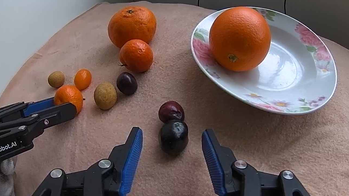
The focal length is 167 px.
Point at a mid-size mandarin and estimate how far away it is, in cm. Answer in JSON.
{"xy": [136, 55], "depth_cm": 17.5}
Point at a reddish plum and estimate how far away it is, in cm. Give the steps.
Pixel: (171, 111)
Edges: (158, 113), (183, 109)
Apparent size = √((183 − 158)² + (113 − 109)²) = 25 px
Real size ≈ 2.2 cm
Distance = focal length × real size ÷ apparent size = 167 × 2.2 ÷ 25 = 14.7 cm
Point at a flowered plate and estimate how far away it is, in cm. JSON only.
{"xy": [304, 70], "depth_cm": 14.8}
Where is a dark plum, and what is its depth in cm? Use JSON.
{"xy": [173, 139], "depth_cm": 11.9}
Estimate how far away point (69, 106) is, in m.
0.15
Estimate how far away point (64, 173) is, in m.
0.06
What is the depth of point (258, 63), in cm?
13.9
